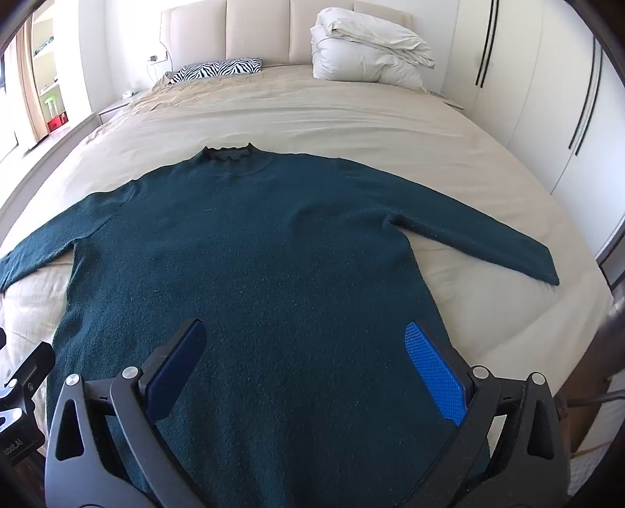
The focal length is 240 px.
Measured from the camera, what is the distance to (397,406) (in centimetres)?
16.5

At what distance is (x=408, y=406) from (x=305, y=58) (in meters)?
1.870

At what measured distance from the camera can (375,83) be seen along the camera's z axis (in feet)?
3.280

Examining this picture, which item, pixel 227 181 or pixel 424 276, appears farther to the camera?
pixel 227 181

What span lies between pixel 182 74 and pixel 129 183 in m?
1.353

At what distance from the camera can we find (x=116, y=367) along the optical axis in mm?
153

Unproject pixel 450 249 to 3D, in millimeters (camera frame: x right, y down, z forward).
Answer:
(193, -5, 289)

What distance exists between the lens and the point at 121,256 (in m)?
0.228

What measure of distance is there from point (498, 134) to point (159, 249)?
6.606 feet

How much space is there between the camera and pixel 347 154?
1.414 ft

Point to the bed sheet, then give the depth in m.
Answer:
(313, 117), 0.558 m

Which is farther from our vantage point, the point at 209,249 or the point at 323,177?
the point at 323,177

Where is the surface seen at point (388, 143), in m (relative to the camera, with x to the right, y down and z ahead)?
(0.181, -0.246, 0.489)

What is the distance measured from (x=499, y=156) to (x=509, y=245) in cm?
50.2

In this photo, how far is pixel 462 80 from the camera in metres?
1.360

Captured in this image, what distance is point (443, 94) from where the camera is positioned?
1638mm

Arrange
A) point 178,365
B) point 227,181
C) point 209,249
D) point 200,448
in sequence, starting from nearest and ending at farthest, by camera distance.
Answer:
point 178,365 → point 200,448 → point 209,249 → point 227,181

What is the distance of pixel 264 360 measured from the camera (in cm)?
18.6
